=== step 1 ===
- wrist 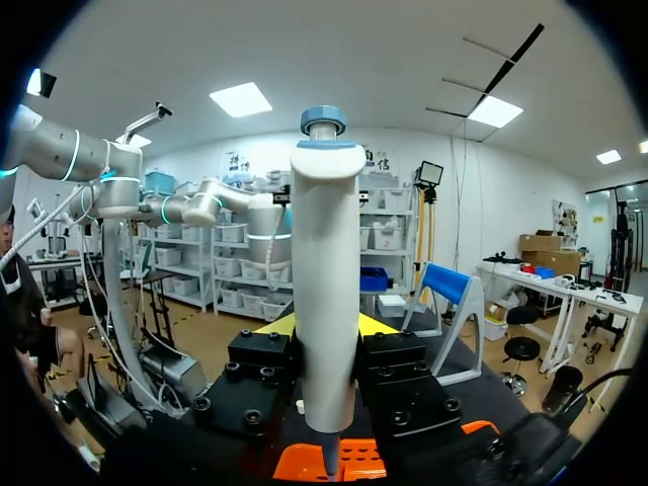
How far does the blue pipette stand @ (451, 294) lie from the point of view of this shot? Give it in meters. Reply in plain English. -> Roughly 0.44 m from the viewpoint.
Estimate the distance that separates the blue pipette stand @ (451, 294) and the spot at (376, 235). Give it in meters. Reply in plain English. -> Around 1.70 m, point to point.
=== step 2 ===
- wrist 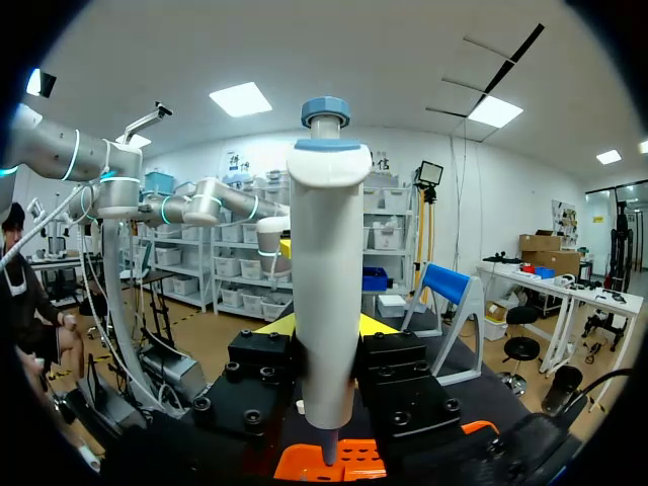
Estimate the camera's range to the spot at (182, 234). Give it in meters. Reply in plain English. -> Approximately 2.45 m.
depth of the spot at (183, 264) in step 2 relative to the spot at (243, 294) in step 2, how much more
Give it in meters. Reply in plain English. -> Looks like 0.43 m.
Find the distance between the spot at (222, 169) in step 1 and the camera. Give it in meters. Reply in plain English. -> Around 2.94 m.
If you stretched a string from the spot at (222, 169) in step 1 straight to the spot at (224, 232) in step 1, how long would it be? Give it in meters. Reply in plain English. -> It comes to 1.18 m.
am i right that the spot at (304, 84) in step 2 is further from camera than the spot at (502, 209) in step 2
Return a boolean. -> false
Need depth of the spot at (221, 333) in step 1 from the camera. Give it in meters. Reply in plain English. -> About 1.92 m.
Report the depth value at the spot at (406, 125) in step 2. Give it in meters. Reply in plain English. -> Maybe 2.52 m.
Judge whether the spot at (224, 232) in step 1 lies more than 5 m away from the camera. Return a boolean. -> false
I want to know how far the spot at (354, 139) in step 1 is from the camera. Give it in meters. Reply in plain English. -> The camera is 2.72 m from the spot at (354, 139) in step 1.
